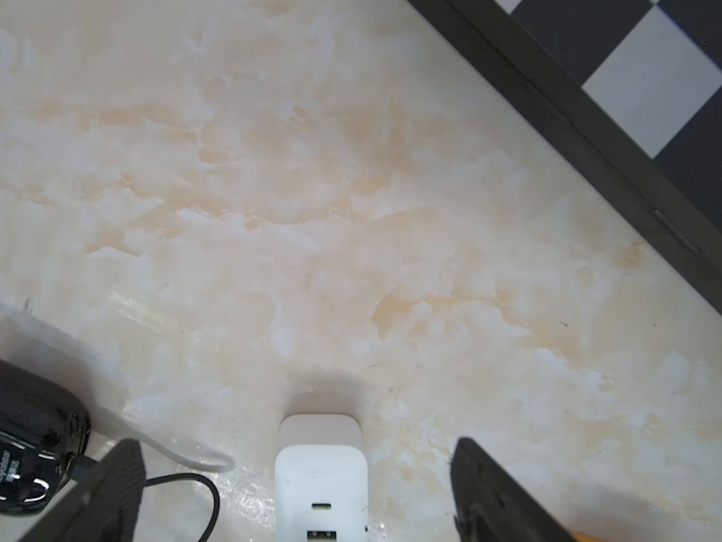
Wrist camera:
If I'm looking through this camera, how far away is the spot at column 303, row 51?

166 mm

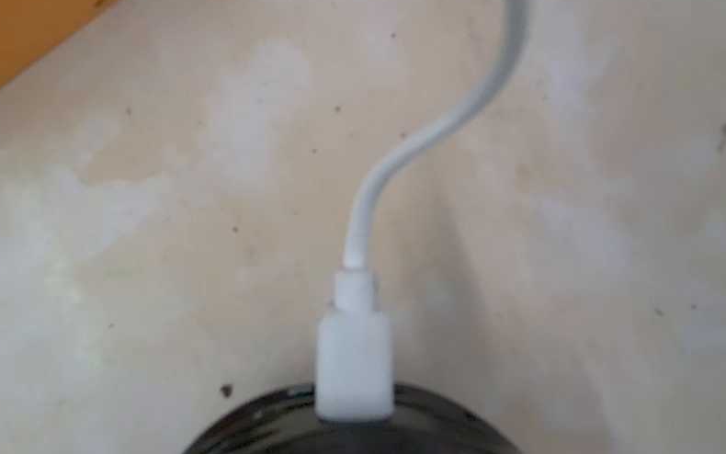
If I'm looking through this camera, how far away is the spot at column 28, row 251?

102 mm

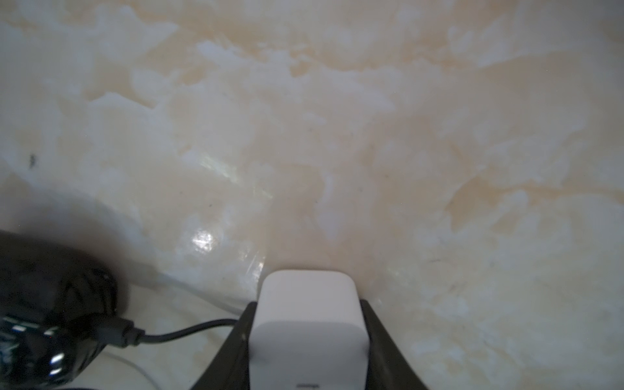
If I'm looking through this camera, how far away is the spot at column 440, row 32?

68 mm

